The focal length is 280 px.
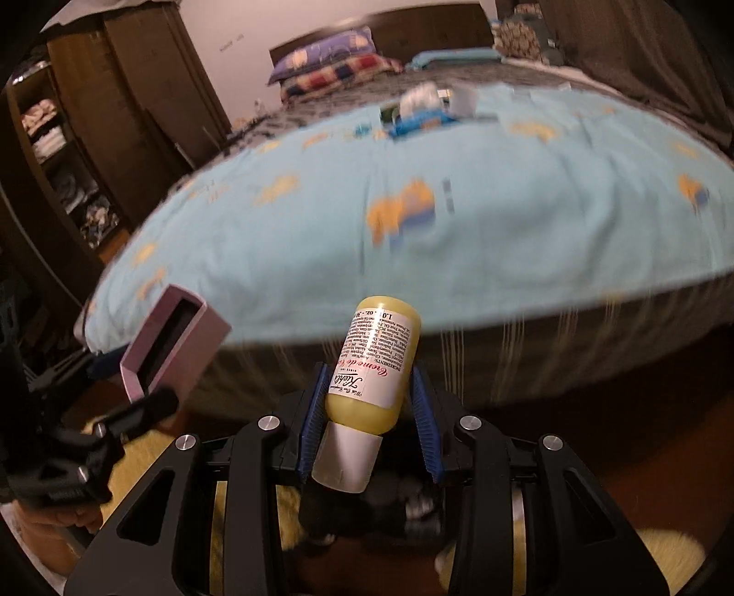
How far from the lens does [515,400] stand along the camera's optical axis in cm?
22.7

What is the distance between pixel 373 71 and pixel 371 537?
177.0 centimetres

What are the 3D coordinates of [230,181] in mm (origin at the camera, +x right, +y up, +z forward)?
(-236, 211, 423)

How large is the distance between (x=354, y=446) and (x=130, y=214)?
158.6 cm

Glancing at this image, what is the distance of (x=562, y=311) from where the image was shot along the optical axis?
0.139 metres

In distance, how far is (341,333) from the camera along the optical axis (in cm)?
17.8

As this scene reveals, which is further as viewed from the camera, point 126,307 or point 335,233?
point 126,307

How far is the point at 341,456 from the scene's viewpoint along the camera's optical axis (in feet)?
0.303

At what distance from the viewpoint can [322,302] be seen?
18.0 centimetres

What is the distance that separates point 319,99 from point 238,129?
953mm

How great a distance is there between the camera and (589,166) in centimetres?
14.5

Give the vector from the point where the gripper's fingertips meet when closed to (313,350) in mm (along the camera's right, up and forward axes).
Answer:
(-37, 4, 59)

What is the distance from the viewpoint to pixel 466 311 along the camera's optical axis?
154 mm

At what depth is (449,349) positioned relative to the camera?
0.168 meters

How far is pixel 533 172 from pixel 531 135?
3.30 inches

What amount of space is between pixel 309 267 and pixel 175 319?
0.107 meters

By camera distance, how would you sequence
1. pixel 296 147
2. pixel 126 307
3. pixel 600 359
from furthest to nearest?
pixel 296 147 → pixel 126 307 → pixel 600 359

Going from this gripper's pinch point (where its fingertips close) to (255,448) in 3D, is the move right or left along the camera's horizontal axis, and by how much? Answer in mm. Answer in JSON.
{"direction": "left", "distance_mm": 32}

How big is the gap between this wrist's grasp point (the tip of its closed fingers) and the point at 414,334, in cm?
3.3

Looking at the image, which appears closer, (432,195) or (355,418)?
(355,418)

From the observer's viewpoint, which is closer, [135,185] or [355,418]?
[355,418]

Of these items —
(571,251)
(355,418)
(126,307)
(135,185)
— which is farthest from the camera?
(135,185)

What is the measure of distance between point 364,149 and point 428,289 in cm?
21.7

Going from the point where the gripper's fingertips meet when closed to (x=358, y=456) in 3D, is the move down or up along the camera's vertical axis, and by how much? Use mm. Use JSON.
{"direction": "down", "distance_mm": 20}

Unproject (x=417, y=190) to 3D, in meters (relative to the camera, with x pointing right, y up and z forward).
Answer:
(0.036, 0.077, 0.182)

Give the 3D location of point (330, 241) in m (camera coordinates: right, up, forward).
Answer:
(-0.024, 0.040, 0.184)

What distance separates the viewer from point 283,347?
19.2 cm
